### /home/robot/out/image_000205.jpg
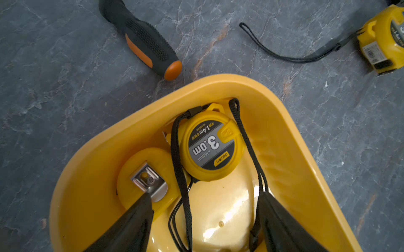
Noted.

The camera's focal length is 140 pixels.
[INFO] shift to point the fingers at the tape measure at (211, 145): 0.6 cm to the right, 1.6 cm up
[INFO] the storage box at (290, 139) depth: 10.3 cm
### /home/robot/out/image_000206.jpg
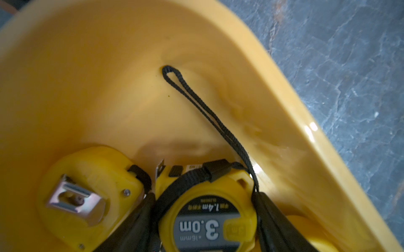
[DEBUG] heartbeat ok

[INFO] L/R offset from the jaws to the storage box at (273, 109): 2.5 cm to the right
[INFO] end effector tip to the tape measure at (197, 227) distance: 2.1 cm
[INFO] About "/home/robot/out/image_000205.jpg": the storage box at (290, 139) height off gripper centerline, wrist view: 3.0 cm up
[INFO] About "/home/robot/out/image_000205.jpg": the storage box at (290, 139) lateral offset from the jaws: 6.3 cm to the right
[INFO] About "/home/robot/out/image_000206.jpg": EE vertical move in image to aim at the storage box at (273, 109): Up
